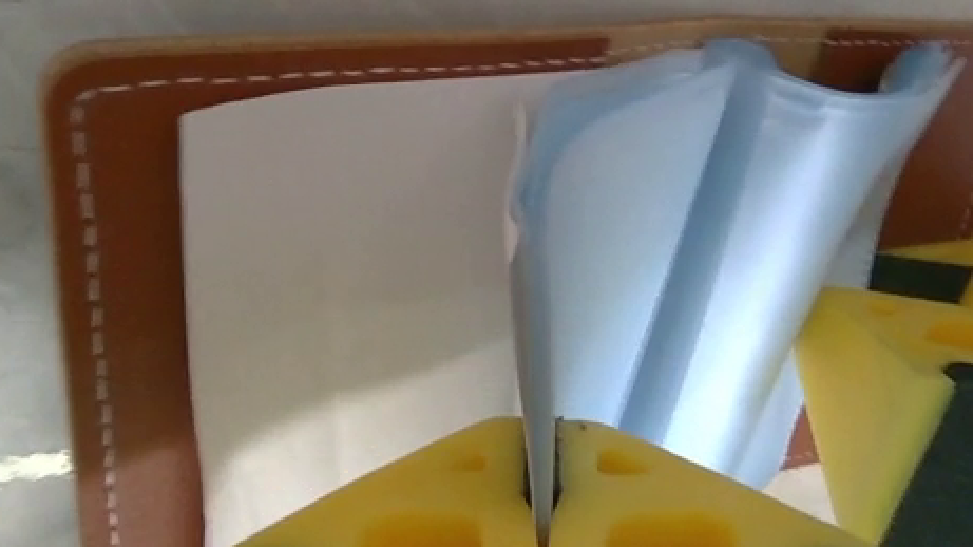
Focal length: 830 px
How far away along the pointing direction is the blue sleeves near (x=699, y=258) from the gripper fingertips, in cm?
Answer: 3.1 cm
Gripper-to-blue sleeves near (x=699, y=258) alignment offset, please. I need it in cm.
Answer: 2.2 cm right, 0.8 cm up
